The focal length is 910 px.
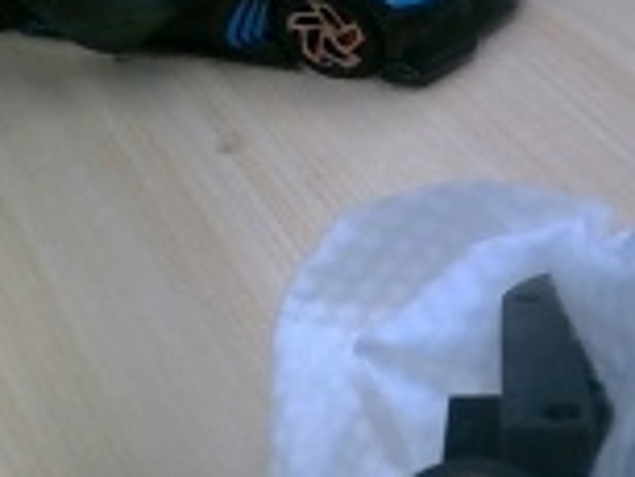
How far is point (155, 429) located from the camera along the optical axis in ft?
0.507

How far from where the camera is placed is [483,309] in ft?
0.307

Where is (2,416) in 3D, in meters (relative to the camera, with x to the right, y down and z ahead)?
(-0.051, 0.030, 0.163)

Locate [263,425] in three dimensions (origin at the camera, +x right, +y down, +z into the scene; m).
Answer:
(-0.008, 0.030, 0.150)

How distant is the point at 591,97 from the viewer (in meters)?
0.180

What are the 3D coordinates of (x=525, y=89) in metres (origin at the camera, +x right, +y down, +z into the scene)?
(0.043, -0.031, 0.185)

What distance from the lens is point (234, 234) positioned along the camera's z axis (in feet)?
0.581

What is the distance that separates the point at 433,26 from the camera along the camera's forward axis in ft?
0.612

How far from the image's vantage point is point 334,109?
19.3 centimetres

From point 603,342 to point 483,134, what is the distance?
0.103 m

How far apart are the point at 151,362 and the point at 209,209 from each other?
0.112 ft

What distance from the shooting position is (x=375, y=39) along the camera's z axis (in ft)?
0.613

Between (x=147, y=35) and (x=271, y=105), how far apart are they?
2.9cm

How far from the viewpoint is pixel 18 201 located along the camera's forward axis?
0.195m

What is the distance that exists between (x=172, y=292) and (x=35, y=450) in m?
0.035

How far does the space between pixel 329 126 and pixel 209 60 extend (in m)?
0.037

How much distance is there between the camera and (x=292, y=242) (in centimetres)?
17.3

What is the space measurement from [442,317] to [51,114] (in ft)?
0.450
